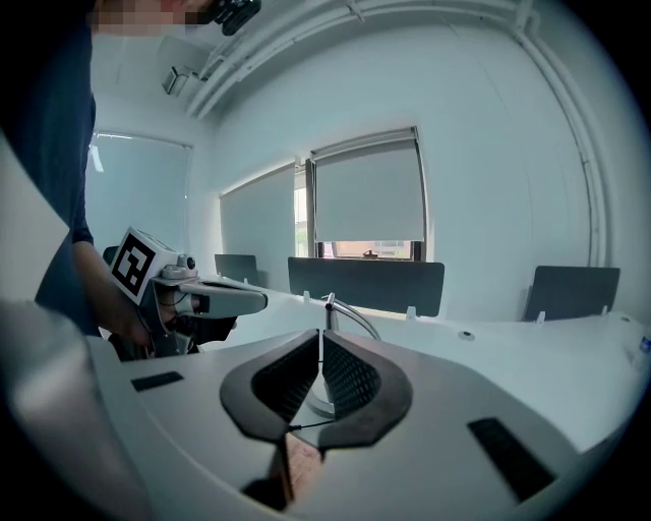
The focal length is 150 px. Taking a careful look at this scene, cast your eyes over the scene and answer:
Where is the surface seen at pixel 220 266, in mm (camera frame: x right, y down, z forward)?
(-1100, 89, 1438)

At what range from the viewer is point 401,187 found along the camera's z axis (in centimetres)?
80.8

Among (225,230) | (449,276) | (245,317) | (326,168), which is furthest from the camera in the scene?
(225,230)

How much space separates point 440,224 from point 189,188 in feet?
7.711

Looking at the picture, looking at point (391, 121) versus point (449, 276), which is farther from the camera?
point (391, 121)

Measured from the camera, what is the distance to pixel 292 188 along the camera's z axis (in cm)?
110.8

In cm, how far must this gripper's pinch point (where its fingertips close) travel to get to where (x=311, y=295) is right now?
79.0

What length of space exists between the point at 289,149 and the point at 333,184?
0.448 m

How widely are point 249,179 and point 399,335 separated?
1711 millimetres

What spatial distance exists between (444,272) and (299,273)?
2.402 ft

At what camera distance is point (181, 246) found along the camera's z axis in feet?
4.507

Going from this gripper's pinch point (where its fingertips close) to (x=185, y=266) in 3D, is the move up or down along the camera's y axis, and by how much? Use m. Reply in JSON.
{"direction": "up", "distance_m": 0.041}

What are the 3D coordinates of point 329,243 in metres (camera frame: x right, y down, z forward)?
(0.038, -0.123, 1.340)

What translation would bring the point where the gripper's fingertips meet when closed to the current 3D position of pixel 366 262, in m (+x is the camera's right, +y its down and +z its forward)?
(0.201, -0.033, 0.588)

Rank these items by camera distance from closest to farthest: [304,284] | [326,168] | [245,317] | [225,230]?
[245,317] → [304,284] → [326,168] → [225,230]

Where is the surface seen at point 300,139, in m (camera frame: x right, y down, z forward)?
(-0.176, -0.861, 0.956)

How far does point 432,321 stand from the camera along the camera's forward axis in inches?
22.21

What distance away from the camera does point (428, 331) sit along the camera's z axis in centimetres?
50.0

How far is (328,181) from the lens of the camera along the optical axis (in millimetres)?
1026

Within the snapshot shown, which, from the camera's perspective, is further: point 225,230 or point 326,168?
point 225,230

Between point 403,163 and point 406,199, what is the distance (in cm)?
23.3

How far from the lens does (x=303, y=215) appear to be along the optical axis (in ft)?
3.820

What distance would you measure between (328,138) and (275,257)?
0.983 meters

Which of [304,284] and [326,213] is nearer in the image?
[304,284]

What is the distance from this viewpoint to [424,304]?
22.59 inches

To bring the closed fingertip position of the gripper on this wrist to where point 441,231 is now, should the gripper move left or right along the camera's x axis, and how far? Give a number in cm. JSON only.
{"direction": "right", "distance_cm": 52.3}

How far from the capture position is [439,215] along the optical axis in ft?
1.881
